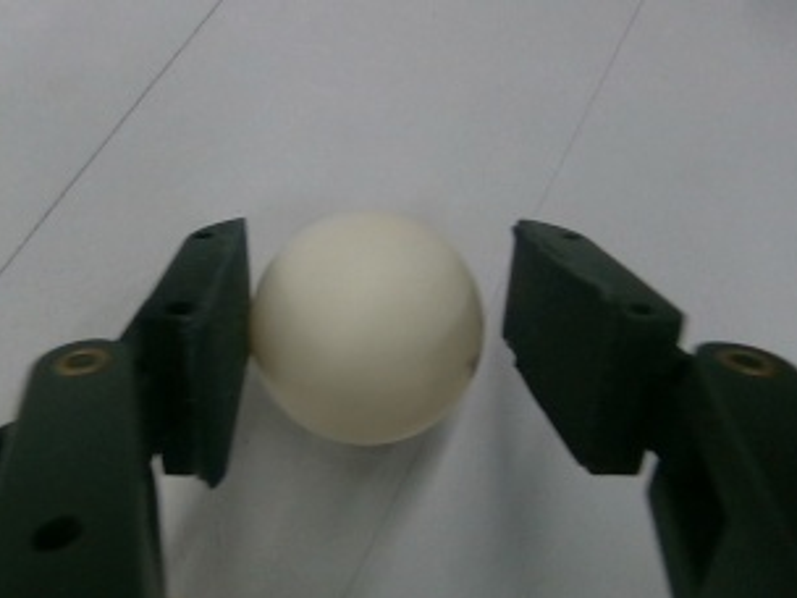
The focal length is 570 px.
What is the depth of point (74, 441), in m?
0.061
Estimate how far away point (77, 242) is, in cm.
11.9
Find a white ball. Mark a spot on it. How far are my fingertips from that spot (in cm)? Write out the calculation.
Where the fingertips would meet: at (367, 290), depth: about 10.8 cm
White ball: at (368, 308), depth: about 9.0 cm
Ahead = object depth - fingertip depth = 9.0 - 10.8 = -1.8 cm
Right of the fingertips: about -0.1 cm
Down from the fingertips: about 0.4 cm
Straight-line distance = sqrt(ahead^2 + right^2 + down^2) = sqrt((-1.8)^2 + (-0.1)^2 + 0.4^2) = 1.8 cm
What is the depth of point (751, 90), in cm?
15.3
